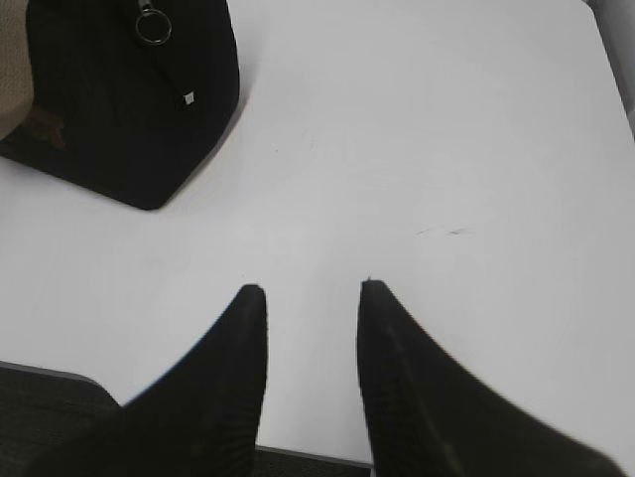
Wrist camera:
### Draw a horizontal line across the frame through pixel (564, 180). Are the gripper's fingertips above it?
no

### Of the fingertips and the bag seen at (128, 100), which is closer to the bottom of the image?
the fingertips

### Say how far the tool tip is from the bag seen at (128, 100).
27.4 cm

